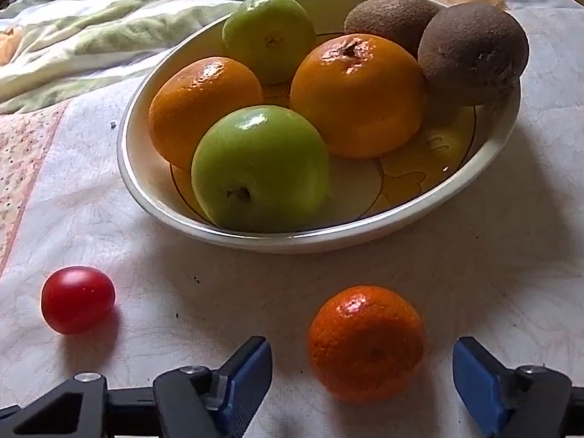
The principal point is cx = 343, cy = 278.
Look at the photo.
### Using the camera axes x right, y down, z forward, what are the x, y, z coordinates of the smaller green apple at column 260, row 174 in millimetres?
(-35, -21, 173)

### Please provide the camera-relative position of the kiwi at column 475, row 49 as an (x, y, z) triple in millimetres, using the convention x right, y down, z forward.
(48, -74, 182)

